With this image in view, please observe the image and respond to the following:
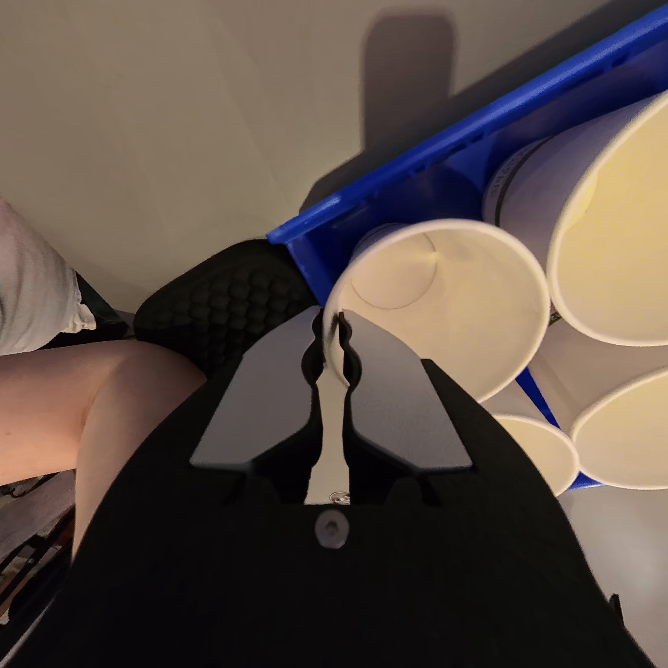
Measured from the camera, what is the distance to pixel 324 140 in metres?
0.18

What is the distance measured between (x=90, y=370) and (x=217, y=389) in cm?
20.9

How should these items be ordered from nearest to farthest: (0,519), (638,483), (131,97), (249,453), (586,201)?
(249,453) → (586,201) → (638,483) → (131,97) → (0,519)

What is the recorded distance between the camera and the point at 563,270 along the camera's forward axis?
4.54 inches

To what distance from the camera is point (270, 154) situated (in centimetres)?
18.9

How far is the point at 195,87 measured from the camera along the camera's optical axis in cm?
17.4

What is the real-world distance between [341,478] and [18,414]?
318 mm

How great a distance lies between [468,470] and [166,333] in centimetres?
26.3

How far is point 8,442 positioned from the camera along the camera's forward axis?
0.616 feet

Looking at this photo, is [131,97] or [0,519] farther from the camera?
[0,519]

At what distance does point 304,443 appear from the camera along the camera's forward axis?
6.8cm

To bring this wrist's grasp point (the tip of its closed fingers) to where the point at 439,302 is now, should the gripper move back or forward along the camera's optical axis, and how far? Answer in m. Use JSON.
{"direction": "forward", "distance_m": 0.031}

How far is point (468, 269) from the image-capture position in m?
0.14

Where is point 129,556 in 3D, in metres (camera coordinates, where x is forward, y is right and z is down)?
(0.048, -0.035, 0.038)

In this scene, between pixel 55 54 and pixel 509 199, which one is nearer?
pixel 509 199

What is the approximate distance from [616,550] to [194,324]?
689 mm

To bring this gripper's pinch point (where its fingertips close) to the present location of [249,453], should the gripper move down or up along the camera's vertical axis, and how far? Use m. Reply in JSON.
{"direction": "down", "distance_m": 0.037}

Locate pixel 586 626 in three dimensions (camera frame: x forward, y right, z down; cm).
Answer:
(4.1, 3.7, 4.3)

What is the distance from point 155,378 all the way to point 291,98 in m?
0.22

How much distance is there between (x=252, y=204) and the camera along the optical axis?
0.21 metres

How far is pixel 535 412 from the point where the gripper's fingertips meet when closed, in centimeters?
11.8

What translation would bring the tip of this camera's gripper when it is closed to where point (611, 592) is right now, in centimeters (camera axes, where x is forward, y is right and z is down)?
(35.8, 49.6, 47.2)

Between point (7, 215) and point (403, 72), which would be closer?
point (403, 72)

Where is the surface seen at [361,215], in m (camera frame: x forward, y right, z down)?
(0.200, 0.020, -0.084)

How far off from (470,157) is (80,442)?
0.32 m

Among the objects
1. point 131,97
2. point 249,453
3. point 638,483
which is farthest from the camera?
point 131,97

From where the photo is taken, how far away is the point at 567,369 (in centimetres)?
15.4
